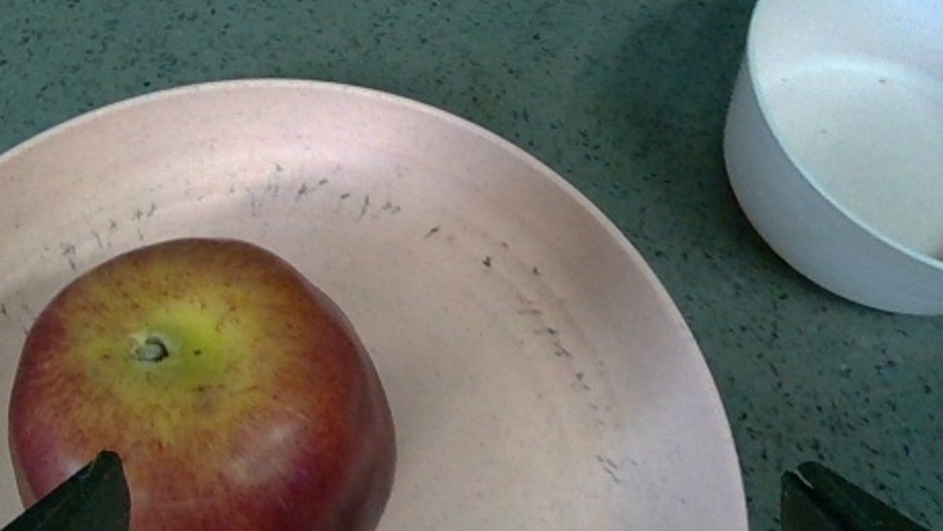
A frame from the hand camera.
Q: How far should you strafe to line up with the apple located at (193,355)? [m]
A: Left by 0.041 metres.
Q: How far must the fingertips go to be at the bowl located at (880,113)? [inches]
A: 9.6 inches.
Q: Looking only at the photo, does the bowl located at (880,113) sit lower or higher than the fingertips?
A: Higher.
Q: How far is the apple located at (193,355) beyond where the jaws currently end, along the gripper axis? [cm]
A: 4.4 centimetres.
